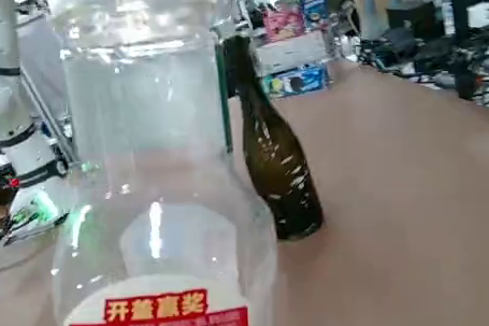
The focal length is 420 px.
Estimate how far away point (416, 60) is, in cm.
113.9
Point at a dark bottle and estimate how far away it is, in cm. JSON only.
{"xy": [274, 155], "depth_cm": 57.0}
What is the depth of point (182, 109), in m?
0.098
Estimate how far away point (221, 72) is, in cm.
10.5
